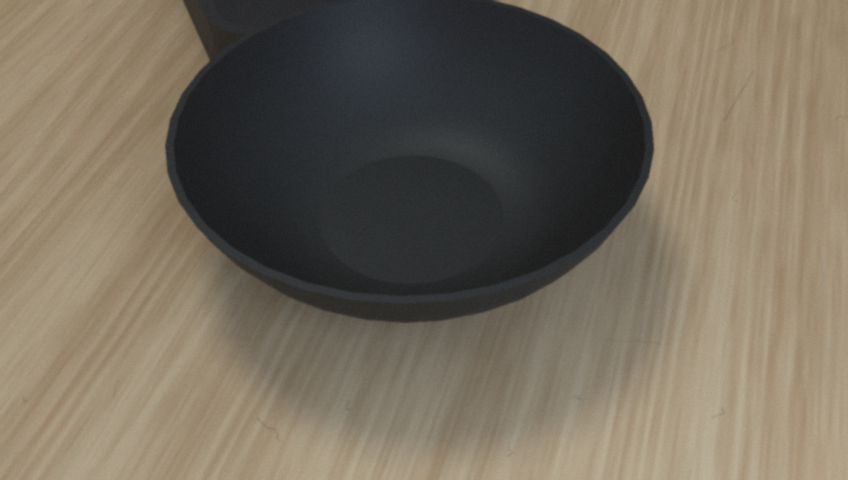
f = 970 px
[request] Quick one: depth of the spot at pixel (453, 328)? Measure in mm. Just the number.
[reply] 352
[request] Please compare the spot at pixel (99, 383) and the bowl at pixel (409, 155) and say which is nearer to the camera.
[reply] spot at pixel (99, 383)
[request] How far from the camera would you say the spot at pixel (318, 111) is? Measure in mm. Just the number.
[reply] 412
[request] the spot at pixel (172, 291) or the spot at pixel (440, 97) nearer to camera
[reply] spot at pixel (172, 291)
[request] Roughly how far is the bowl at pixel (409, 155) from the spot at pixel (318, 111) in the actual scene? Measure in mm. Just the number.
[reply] 43
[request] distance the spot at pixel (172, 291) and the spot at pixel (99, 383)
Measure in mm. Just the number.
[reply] 46
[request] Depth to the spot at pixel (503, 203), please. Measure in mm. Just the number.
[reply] 392
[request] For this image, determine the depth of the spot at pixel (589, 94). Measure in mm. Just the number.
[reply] 386
